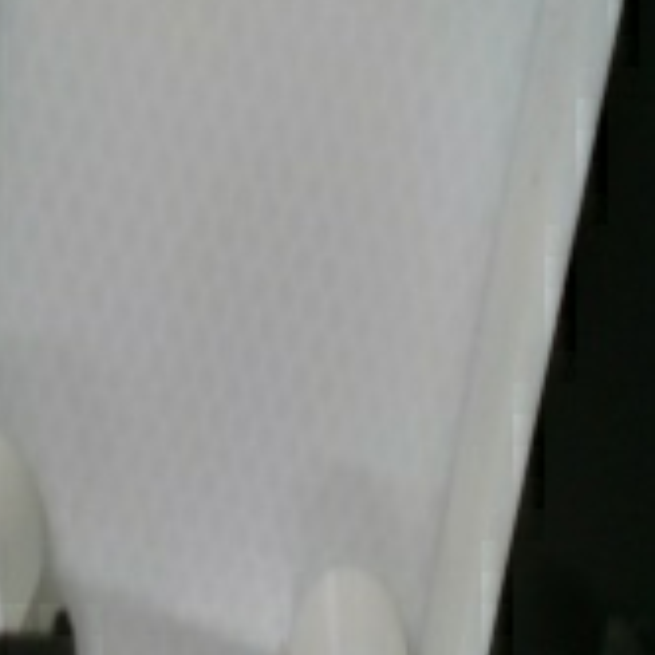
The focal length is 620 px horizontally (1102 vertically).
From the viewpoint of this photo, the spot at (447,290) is 160 millimeters away.
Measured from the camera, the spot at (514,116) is 155 millimeters away.
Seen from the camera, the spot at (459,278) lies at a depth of 160 millimeters.
